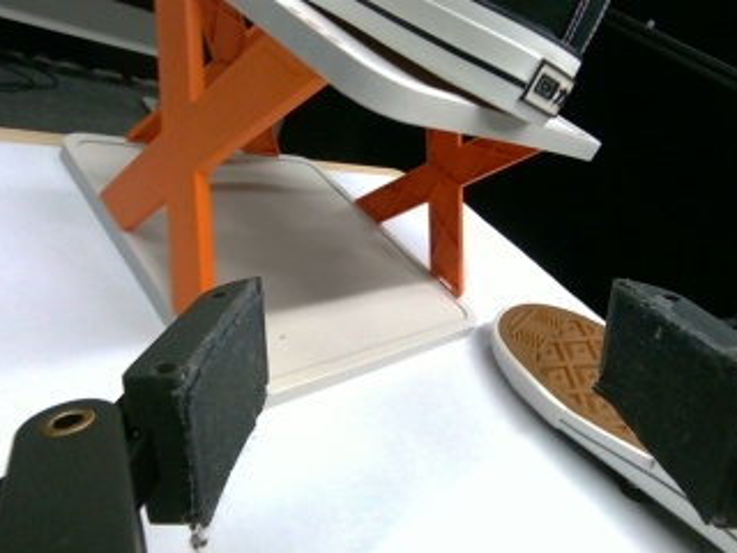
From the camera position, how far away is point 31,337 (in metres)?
0.24

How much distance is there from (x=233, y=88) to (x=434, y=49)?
0.09 meters

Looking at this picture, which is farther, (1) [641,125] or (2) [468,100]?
(1) [641,125]

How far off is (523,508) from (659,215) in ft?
3.73

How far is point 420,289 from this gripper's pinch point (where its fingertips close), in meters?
0.31

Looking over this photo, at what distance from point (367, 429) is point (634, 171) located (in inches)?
46.93

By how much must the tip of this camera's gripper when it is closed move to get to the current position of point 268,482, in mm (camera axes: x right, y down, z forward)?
(-61, 87, 118)

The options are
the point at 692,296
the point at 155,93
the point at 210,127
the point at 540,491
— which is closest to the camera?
the point at 210,127

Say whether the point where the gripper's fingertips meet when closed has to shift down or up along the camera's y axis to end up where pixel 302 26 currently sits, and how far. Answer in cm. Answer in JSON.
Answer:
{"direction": "up", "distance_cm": 9.9}

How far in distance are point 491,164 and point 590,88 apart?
1.04 metres

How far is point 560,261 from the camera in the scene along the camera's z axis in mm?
1345

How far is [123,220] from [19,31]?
2.24 m

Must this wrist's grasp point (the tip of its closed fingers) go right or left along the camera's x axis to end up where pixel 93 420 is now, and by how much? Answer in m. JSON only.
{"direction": "left", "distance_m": 0.049}

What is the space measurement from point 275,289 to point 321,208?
0.14m

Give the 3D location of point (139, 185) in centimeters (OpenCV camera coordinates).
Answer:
(-12.8, -5.1, 28.7)

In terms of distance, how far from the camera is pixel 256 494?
22.4cm

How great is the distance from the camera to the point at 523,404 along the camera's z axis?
0.37 metres

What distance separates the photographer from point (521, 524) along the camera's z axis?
274mm

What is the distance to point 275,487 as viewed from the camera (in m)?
0.23

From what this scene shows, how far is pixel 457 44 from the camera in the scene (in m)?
0.20

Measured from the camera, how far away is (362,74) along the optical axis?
0.17m

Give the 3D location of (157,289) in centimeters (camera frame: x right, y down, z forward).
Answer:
(-11.7, 0.7, 28.4)

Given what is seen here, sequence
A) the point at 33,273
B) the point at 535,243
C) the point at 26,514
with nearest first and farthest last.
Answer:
the point at 26,514
the point at 33,273
the point at 535,243

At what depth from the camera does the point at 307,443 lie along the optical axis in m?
0.26

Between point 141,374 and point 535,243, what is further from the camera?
point 535,243

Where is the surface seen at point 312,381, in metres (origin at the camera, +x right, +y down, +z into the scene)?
(-0.031, 0.059, 0.281)

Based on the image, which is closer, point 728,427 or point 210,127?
point 728,427
